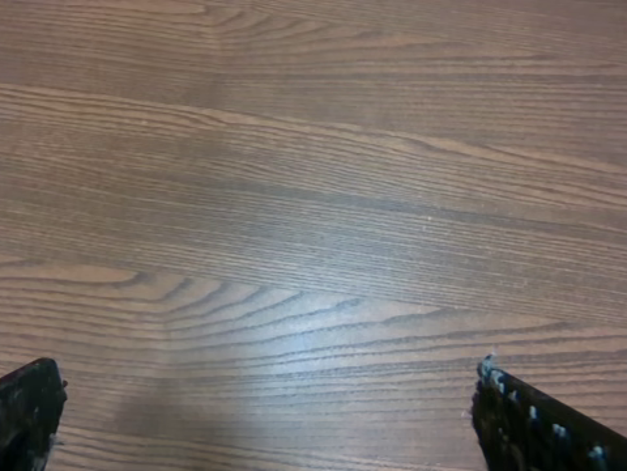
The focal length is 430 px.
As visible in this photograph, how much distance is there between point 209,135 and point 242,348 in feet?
0.631

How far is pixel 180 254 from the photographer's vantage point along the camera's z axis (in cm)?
34.6

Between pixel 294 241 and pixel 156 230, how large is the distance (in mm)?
118

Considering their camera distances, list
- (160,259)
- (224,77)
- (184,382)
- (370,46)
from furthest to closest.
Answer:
(370,46) → (224,77) → (160,259) → (184,382)

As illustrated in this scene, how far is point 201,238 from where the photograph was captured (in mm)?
352

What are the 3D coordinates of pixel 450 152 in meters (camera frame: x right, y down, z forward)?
(0.129, -0.079, 0.416)

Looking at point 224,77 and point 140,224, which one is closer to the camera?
point 140,224

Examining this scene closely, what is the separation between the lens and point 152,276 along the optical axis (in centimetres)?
33.6

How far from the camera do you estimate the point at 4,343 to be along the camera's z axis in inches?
11.90

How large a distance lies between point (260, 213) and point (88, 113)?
0.186 metres

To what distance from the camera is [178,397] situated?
312mm

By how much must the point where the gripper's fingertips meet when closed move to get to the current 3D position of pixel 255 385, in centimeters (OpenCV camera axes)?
(-3.5, 8.1, 22.9)

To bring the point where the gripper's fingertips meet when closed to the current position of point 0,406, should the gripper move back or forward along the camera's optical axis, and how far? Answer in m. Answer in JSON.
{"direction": "back", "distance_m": 0.025}

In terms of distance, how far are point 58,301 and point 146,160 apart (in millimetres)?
140

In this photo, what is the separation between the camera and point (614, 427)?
1.177ft

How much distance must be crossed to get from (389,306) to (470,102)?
0.227 metres

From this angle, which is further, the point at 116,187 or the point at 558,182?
the point at 558,182

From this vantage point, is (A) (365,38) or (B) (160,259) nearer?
(B) (160,259)

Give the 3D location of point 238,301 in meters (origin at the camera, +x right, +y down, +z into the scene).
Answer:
(-0.062, 0.054, 0.341)

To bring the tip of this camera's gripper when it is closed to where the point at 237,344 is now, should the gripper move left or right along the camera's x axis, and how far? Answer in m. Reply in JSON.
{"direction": "left", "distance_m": 0.051}

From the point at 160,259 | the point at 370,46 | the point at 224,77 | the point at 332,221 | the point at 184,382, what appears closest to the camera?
the point at 184,382

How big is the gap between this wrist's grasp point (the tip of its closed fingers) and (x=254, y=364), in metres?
0.246

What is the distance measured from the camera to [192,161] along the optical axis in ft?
1.223

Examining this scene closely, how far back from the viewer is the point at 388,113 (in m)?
0.420

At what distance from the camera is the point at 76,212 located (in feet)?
1.121

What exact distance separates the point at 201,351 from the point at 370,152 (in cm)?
23.2

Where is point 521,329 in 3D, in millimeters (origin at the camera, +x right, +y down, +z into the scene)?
(174, 79, 373)
